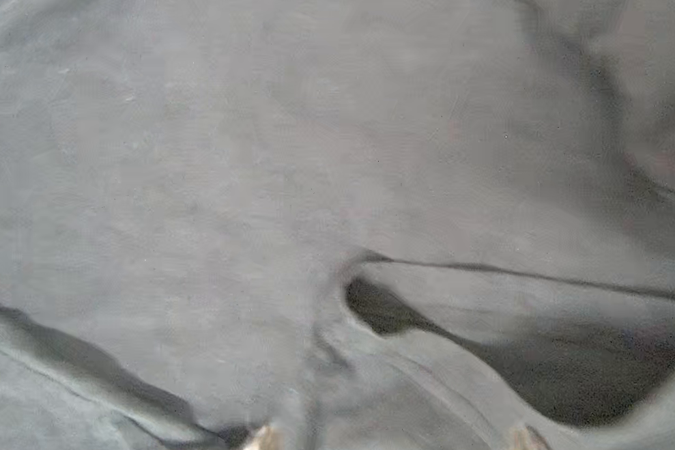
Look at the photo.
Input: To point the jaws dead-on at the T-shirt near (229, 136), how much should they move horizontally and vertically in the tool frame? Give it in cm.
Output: Left: 7.6 cm / up: 0.5 cm
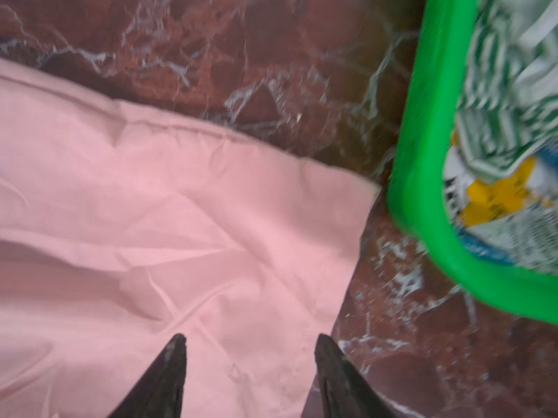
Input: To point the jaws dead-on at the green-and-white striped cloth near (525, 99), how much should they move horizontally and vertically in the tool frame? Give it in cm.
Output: Right: 21.2 cm / up: 7.8 cm
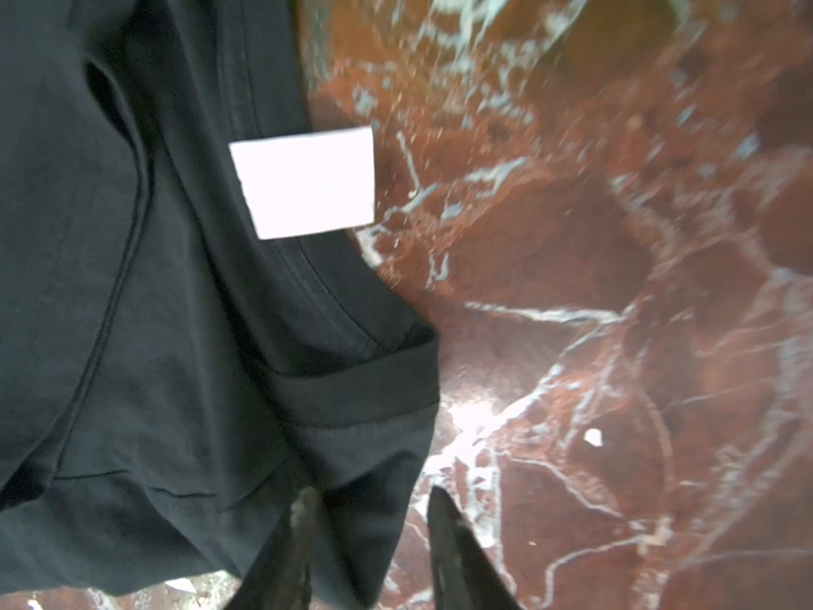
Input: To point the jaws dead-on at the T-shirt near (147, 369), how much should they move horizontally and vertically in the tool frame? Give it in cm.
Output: Left: 8.5 cm / up: 0.6 cm
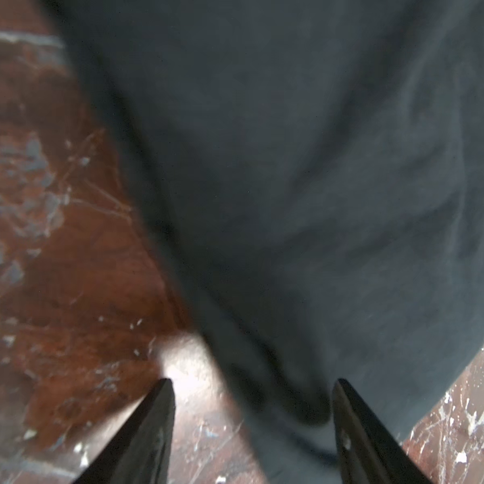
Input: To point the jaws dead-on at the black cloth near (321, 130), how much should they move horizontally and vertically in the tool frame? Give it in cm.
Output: Right: 2.4 cm / up: 7.8 cm
